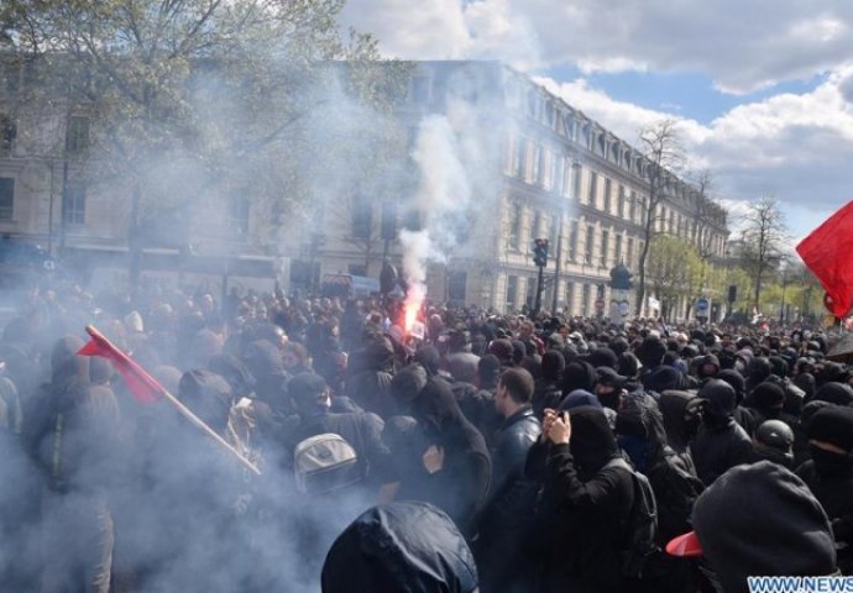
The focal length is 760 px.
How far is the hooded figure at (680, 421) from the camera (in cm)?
438.7
